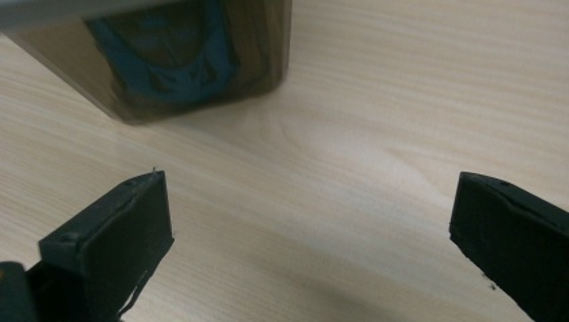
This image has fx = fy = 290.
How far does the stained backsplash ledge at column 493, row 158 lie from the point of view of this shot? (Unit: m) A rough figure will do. Stained backsplash ledge not found
Estimate the real-world distance between the point at column 412, row 136 and the point at column 320, row 208. (Unit: m) A rough figure will do. 0.07
How far back from the lens is the point at column 160, row 18? (Unit: m) A rough figure will do. 0.13
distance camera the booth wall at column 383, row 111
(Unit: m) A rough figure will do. Not found
Locate the box wall with one point. column 181, row 61
